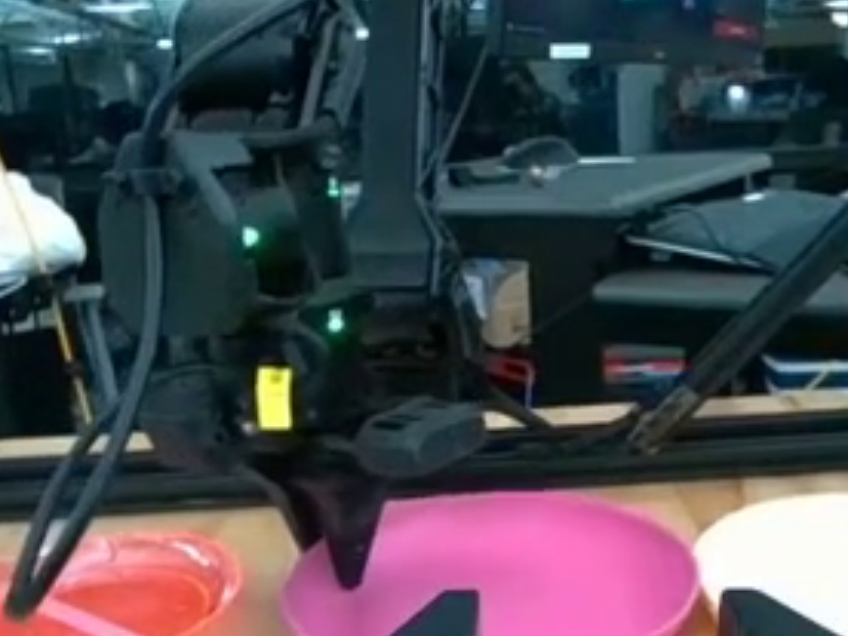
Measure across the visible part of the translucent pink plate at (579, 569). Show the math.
Actual size ≈ 19.5 cm
Edge pixels: (281, 599), (695, 599)
Apparent size = 695 - 281 = 414 px
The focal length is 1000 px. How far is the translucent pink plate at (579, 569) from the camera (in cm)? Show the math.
Depth = focal length * actual size / apparent size = 1000 * 19.5 / 414 = 47.1 cm
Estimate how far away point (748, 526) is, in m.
0.53
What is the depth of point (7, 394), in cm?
205.9
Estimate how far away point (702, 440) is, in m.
0.66
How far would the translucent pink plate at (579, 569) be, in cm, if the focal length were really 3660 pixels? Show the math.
Depth = focal length * actual size / apparent size = 3660 * 19.5 / 414 = 172.4 cm
